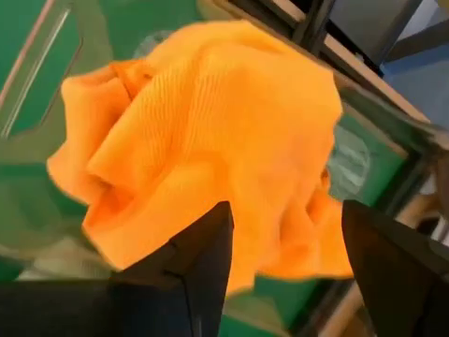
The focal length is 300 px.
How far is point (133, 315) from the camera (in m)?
0.039
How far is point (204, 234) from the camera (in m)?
0.078
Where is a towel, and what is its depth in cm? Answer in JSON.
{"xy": [211, 140], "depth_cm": 14.3}
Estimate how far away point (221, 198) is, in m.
0.144
